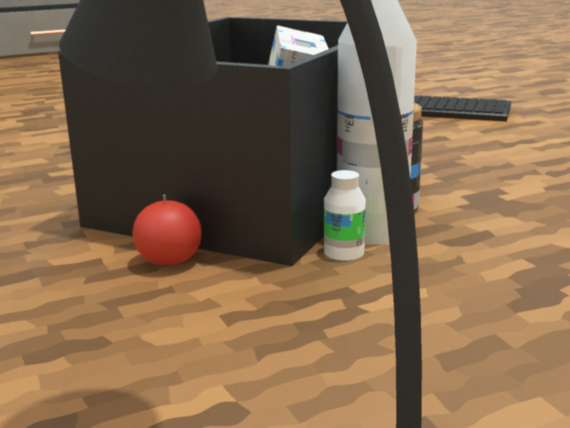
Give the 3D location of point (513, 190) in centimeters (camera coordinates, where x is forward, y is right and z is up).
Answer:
(104.1, 32.4, 3.3)

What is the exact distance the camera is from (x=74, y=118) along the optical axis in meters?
0.885

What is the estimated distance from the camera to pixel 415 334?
0.421m

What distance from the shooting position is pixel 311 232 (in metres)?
0.857

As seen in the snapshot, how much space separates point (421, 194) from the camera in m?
1.034

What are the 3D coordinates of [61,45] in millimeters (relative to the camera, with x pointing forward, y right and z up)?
(483, -147, 111)

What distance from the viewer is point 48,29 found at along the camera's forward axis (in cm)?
225.8

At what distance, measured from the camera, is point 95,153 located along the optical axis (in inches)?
35.02

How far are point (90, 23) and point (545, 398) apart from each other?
0.441 metres

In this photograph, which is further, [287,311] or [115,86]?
[115,86]

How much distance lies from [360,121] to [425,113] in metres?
0.660

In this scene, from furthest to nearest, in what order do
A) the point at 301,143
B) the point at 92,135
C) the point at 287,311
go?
the point at 92,135 > the point at 301,143 > the point at 287,311

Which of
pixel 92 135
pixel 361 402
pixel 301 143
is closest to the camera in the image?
pixel 361 402

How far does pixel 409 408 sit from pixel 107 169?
56.4cm

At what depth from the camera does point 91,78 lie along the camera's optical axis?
2.799 feet

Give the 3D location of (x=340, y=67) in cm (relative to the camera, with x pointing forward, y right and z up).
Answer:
(82.8, 6.3, 16.5)

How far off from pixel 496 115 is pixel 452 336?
0.829 meters

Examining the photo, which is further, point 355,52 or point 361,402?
point 355,52

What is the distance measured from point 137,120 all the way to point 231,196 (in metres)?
0.143

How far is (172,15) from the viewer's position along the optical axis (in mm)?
460

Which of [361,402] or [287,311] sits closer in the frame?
[361,402]

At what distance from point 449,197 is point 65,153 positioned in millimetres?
652

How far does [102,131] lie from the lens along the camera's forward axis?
873 millimetres
